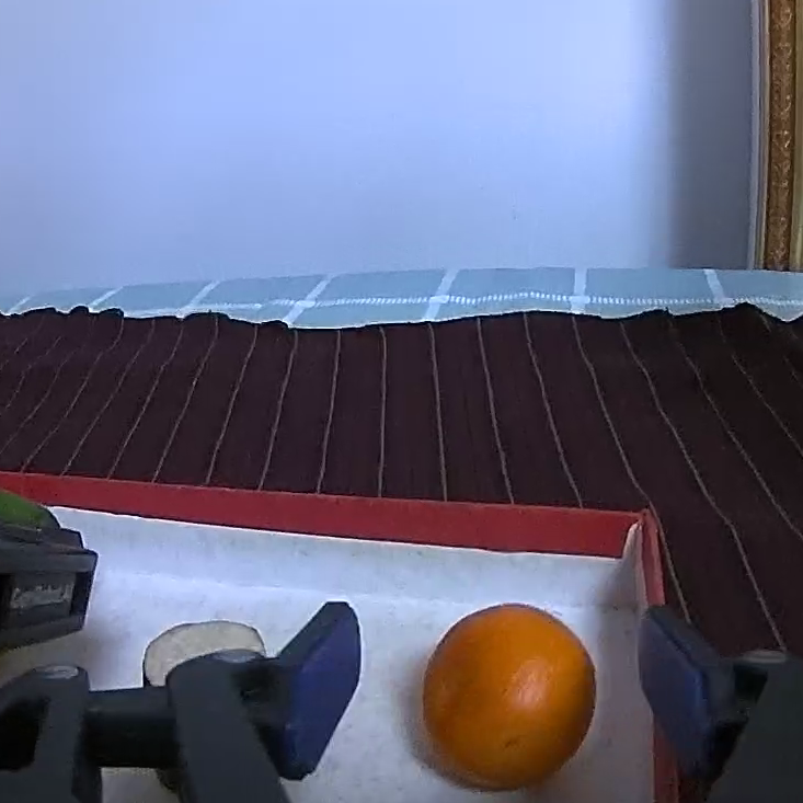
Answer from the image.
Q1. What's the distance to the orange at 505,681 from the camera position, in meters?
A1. Approx. 0.160 meters.

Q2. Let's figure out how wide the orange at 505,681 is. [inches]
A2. Approx. 1.5 inches.

